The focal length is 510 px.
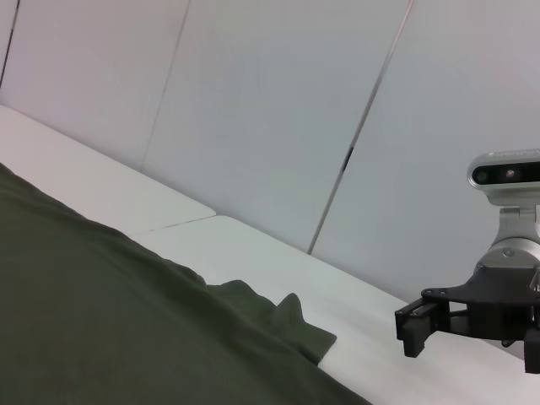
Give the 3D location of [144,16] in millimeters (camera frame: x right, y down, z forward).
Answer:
(-235, -372, 1015)

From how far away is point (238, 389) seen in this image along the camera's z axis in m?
0.459

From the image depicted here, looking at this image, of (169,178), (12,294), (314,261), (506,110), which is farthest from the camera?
(169,178)

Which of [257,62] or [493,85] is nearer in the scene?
[493,85]

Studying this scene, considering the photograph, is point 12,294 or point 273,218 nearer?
point 12,294

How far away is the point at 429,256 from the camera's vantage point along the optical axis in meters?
0.858

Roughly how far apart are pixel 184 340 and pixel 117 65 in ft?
2.371

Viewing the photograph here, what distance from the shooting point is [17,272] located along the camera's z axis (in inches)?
20.29

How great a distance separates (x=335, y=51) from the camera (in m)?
0.879

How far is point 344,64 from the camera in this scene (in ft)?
2.872

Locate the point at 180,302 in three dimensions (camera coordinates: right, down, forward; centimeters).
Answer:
(-9.2, 10.6, 56.4)

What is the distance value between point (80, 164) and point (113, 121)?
153 millimetres

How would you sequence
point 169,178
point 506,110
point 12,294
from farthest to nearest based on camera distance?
1. point 169,178
2. point 506,110
3. point 12,294

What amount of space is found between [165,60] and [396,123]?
46.5cm

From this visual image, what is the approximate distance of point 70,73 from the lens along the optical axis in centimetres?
108.8

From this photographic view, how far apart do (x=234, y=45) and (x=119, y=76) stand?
0.261 meters

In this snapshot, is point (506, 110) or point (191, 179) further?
point (191, 179)

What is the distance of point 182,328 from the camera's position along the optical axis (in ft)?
1.691

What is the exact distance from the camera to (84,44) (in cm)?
106.8

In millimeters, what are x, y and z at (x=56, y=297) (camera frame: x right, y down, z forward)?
(-199, 87, 496)

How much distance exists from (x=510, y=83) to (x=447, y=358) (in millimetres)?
416

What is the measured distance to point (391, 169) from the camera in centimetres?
86.3

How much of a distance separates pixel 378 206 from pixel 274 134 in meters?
0.227
